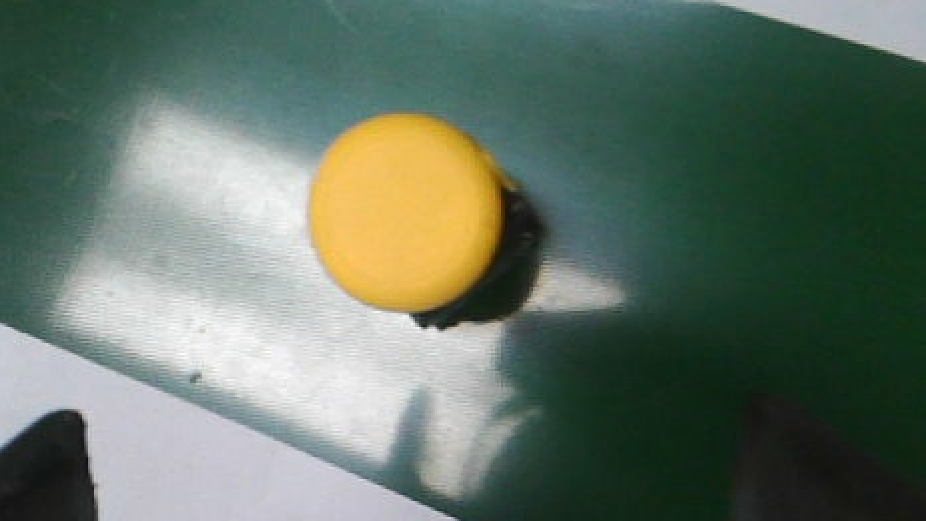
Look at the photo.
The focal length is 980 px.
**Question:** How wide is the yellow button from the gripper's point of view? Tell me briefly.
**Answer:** Something like 1.0 in.

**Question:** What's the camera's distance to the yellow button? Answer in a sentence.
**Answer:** It's roughly 5.1 in from the lens.

